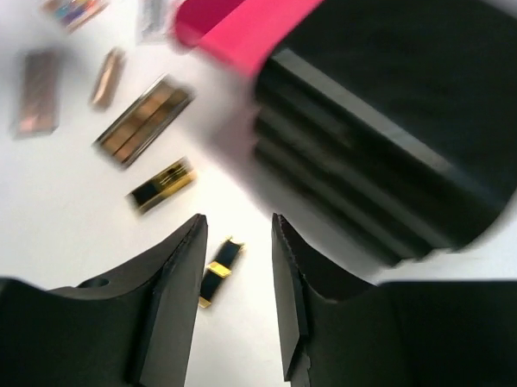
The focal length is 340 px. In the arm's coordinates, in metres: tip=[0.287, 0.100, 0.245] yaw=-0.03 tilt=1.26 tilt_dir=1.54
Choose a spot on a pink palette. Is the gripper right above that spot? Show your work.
Pink palette: pixel (236, 18)
Where the gripper would land: (245, 278)
Offset right in the image ≈ -0.010 m
Offset up in the image ≈ 0.231 m
Image right, in the arm's axes = (cos(yaw), sin(yaw)) = (cos(-0.03), sin(-0.03)) = (1.000, -0.030)
Image up, in the arm's axes = (-sin(yaw), cos(yaw)) = (0.030, 1.000)
Move = offset right · image right + offset up · image up = -0.010 · (1.000, -0.030) + 0.231 · (0.030, 1.000) = (-0.003, 0.231) m
Goal = tip + move = (0.287, 0.100) + (-0.003, 0.231) = (0.284, 0.331) m
Length of the move = √((-0.003)² + 0.231²) = 0.231 m
Lined up (within 0.02 m)? 0.231 ≥ 0.02, so no
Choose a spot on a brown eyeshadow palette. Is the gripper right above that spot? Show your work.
Brown eyeshadow palette: pixel (150, 115)
Where the gripper would land: (245, 278)
Offset right in the image ≈ -0.123 m
Offset up in the image ≈ 0.198 m
Image right, in the arm's axes = (cos(yaw), sin(yaw)) = (cos(-0.03), sin(-0.03)) = (1.000, -0.030)
Image up, in the arm's axes = (-sin(yaw), cos(yaw)) = (0.030, 1.000)
Move = offset right · image right + offset up · image up = -0.123 · (1.000, -0.030) + 0.198 · (0.030, 1.000) = (-0.117, 0.202) m
Goal = tip + move = (0.287, 0.100) + (-0.117, 0.202) = (0.170, 0.302) m
Length of the move = √((-0.117)² + 0.202²) = 0.233 m
Lined up (within 0.02 m)? 0.233 ≥ 0.02, so no
